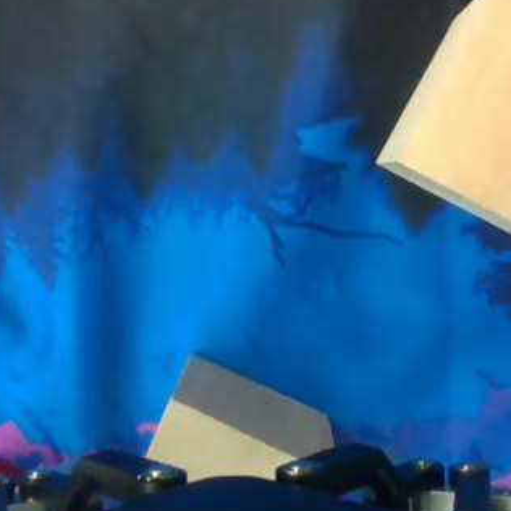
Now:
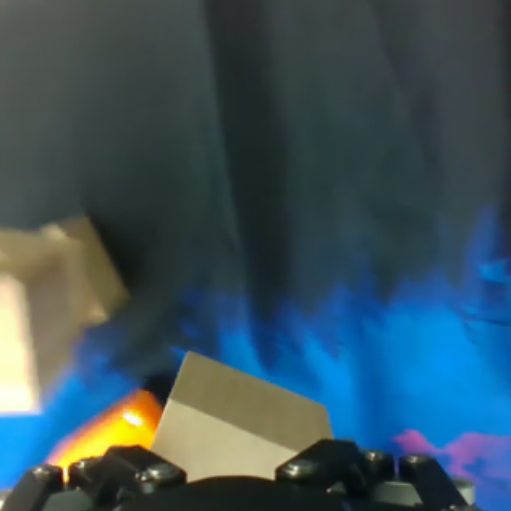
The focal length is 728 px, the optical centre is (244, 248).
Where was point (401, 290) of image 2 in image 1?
[167, 167]
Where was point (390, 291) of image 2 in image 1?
[148, 169]
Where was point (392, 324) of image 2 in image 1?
[150, 226]
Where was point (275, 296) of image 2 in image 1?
out of view
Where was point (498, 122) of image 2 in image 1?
out of view
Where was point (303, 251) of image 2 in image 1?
[1, 88]
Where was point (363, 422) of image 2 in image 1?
[97, 397]
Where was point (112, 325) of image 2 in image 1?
out of view
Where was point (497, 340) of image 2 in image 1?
[325, 264]
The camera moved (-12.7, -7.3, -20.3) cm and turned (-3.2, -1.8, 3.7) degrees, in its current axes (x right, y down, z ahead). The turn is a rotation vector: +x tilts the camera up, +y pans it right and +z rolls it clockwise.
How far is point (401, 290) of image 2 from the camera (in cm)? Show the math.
Same point in image 1: (167, 167)
Lens distortion: small
With the camera's turn undone = (167, 167) rotated by (3.2, 1.8, -3.7) degrees = (183, 130)
Shift in x = 183 - 401 = -218 px
Pixels from centre = 183 - 244 = -61 px
Depth = (focal length * move right - pixels from centre * move ahead) / shift = (728 * (-12.7) - (-61) * (-20.3)) / (-218) = (-9245.6 - 1238.3) / (-218) = -10483.9 / (-218) = 48.1 cm
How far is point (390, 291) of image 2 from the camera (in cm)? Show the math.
Same point in image 1: (148, 169)
Lens distortion: small
With the camera's turn undone = (148, 169) rotated by (3.2, 1.8, -3.7) degrees = (164, 134)
Shift in x = 164 - 390 = -226 px
Pixels from centre = 164 - 244 = -80 px
Depth = (focal length * move right - pixels from centre * move ahead) / shift = (728 * (-12.7) - (-80) * (-20.3)) / (-226) = (-9245.6 - 1624) / (-226) = -10869.6 / (-226) = 48.1 cm
